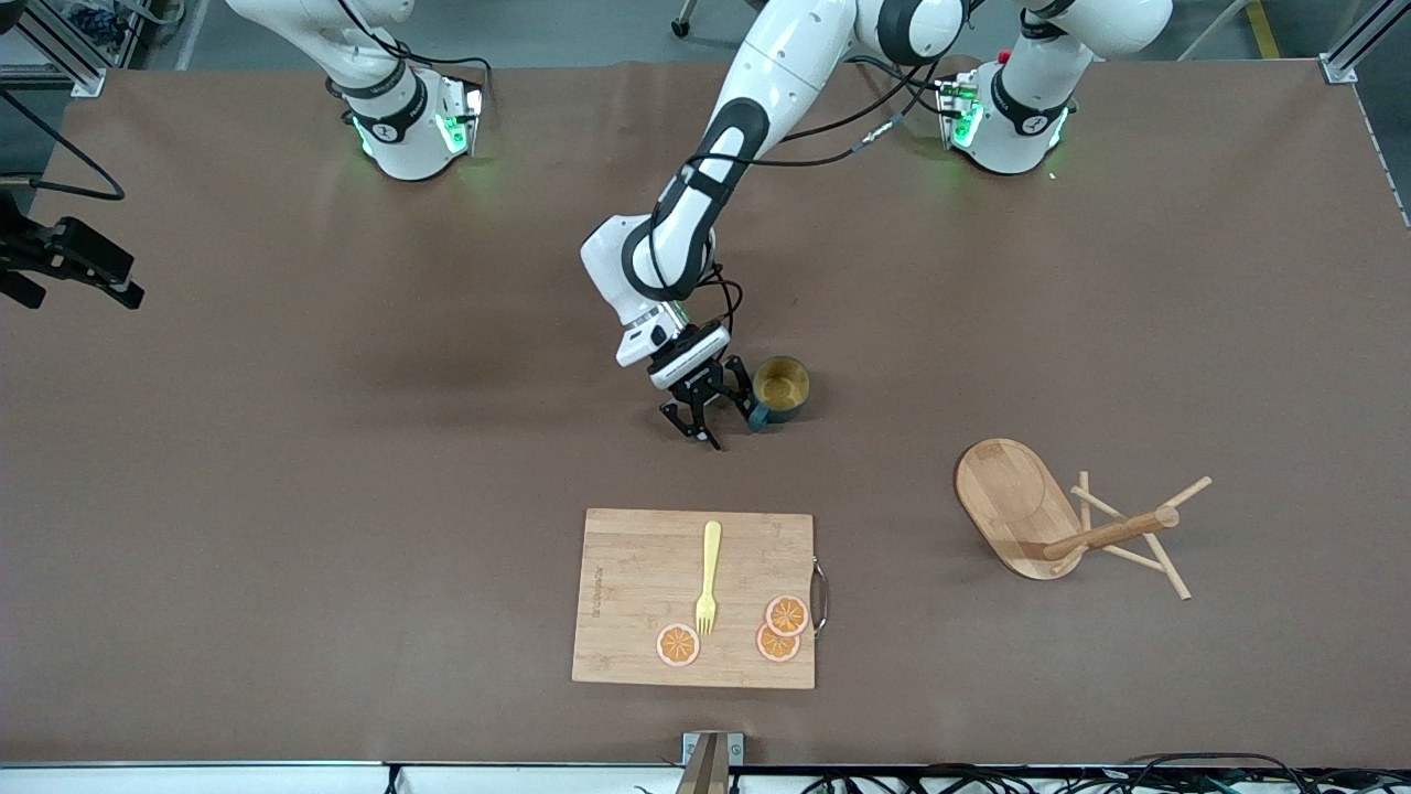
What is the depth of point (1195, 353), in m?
1.15
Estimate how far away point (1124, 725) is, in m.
0.96
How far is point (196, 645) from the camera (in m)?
1.02
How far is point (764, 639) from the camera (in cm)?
99.1
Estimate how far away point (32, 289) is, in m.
0.66
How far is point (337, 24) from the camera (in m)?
1.05
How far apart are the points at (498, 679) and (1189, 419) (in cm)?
108.9
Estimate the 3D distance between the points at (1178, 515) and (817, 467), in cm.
47.0
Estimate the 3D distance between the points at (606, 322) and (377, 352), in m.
0.37
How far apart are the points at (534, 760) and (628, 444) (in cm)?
45.0
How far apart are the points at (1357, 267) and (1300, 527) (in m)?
0.48
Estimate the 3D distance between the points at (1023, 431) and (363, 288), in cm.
109.0
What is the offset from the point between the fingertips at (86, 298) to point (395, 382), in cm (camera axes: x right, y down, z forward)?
7.1, 6.6, 49.4
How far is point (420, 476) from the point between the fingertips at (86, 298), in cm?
50.4
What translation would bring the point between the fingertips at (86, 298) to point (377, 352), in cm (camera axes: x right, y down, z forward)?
3.4, 1.8, 51.3
